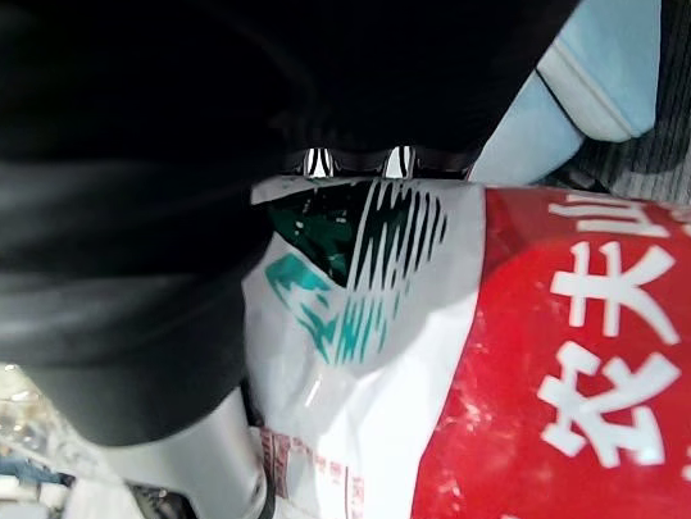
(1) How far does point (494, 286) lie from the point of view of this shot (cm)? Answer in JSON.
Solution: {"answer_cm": 7.1}
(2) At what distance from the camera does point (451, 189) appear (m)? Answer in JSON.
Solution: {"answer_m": 0.081}
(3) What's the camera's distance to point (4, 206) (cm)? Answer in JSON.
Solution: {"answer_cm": 4.1}
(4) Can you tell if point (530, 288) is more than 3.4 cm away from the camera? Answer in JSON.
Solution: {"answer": true}
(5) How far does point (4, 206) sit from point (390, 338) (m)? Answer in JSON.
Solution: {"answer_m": 0.058}
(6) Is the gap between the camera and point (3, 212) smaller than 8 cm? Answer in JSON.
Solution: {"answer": true}
